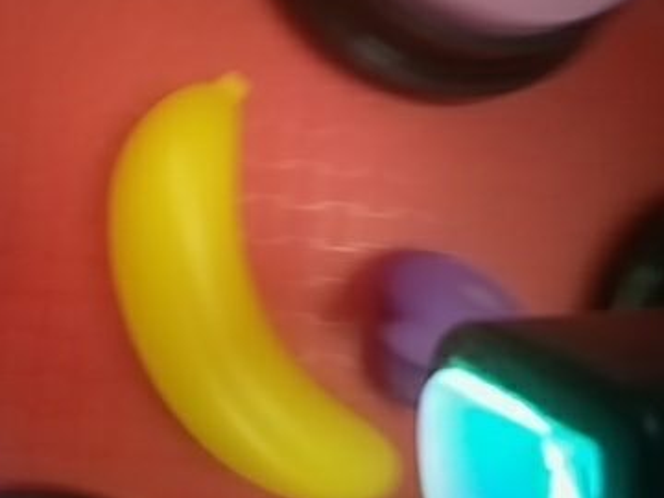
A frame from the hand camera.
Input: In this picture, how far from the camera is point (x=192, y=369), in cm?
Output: About 10.8 cm.
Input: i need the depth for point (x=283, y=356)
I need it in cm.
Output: About 11.5 cm.
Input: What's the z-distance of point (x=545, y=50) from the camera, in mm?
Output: About 127 mm.
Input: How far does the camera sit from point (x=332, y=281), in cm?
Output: About 13.7 cm.
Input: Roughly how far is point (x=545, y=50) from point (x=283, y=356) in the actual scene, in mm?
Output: About 80 mm.
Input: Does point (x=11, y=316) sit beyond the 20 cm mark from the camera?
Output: No.
